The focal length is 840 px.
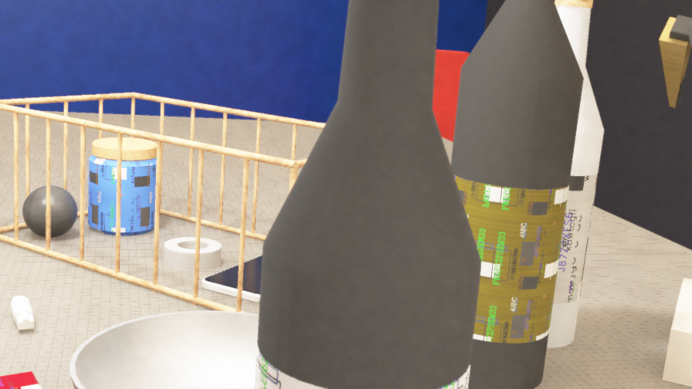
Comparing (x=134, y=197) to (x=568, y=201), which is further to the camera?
(x=134, y=197)

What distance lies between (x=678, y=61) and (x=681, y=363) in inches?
10.16

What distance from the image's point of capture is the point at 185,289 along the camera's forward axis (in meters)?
0.791

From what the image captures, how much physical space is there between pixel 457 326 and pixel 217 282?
54.4 centimetres

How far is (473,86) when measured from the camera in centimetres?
59.3

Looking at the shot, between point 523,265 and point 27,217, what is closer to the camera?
point 523,265

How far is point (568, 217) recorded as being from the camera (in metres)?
0.692

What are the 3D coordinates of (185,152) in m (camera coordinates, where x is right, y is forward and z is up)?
(-0.283, 1.485, 0.074)

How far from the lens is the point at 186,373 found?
0.583 m

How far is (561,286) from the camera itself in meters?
0.706

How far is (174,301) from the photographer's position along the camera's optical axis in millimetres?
756

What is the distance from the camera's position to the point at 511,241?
595 millimetres

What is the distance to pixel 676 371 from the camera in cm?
66.1

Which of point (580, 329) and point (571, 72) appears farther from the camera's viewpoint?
point (580, 329)

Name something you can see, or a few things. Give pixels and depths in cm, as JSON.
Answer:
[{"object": "ball", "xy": [59, 211], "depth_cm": 89.3}, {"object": "plug", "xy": [22, 312], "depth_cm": 67.0}, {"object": "jar", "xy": [132, 186], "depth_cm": 93.2}]

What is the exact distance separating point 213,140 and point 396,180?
4.611 ft

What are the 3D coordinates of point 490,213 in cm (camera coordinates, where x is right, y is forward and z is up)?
(10.2, 59.5, -1.3)

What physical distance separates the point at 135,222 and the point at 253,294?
0.239m
